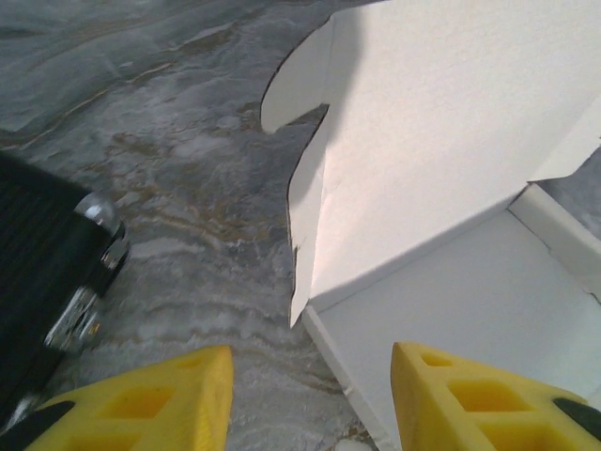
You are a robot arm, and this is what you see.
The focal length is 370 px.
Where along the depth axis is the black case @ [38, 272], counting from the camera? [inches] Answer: 5.7 in
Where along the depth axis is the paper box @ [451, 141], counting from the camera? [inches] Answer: 6.4 in
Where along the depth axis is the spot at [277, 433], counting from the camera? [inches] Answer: 8.0 in
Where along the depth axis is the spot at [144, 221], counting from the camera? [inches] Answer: 9.1 in
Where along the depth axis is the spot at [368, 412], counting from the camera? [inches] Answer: 8.2 in
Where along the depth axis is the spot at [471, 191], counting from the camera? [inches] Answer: 8.8 in
